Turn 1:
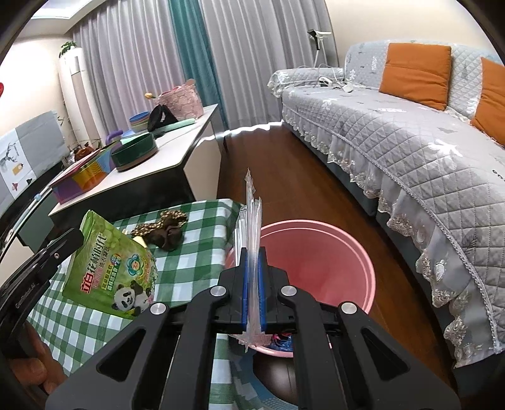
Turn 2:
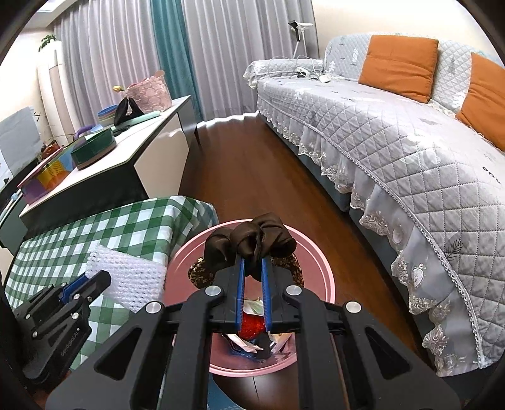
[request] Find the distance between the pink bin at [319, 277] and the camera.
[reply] roughly 261 millimetres
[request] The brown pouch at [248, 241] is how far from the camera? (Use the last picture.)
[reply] roughly 112 millimetres
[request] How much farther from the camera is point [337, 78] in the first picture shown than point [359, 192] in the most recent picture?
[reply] 864 millimetres
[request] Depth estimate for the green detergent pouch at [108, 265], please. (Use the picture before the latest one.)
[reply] roughly 148 millimetres
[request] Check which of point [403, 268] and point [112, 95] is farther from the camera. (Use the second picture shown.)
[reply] point [112, 95]
